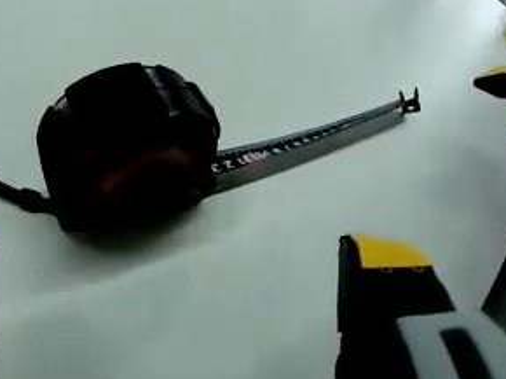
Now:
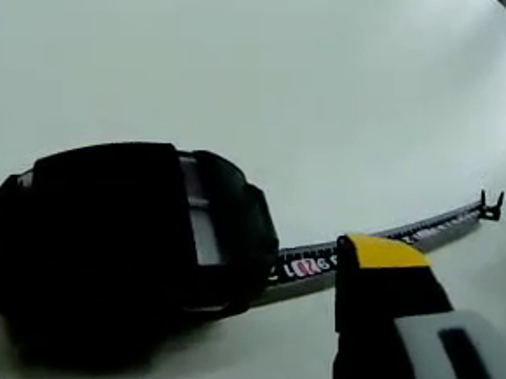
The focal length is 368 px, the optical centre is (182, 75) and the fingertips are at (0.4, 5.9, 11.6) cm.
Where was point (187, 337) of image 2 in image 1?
[173, 221]
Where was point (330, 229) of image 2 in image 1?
[268, 132]
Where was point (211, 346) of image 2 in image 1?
[192, 224]
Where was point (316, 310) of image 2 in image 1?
[269, 188]
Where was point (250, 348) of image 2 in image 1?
[223, 224]
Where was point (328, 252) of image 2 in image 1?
[269, 146]
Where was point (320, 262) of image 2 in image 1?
[264, 153]
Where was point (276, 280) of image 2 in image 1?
[233, 167]
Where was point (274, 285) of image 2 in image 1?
[231, 172]
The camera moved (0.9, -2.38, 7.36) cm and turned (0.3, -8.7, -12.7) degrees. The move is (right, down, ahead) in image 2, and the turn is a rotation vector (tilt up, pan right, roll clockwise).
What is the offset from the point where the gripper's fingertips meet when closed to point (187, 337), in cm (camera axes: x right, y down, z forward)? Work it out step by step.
Match in image 1: (173, 221)
Lens distortion: too large to triangulate
Depth ≈ 12.2 cm
Right of the camera ≈ 0.2 cm
Down from the camera ≈ 10.7 cm
From the fingertips = (right, down, depth) − fingertips = (0.2, 10.7, 12.2) − (0.4, 5.9, 11.6) = (-0.2, 4.8, 0.6) cm
Between the fingers? no
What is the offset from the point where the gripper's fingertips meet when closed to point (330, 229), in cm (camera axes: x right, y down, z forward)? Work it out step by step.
Match in image 1: (268, 132)
Lens distortion: too large to triangulate
Depth ≈ 17.9 cm
Right of the camera ≈ 8.2 cm
Down from the camera ≈ 8.5 cm
From the fingertips = (right, down, depth) − fingertips = (8.2, 8.5, 17.9) − (0.4, 5.9, 11.6) = (7.8, 2.6, 6.3) cm
Between the fingers? no
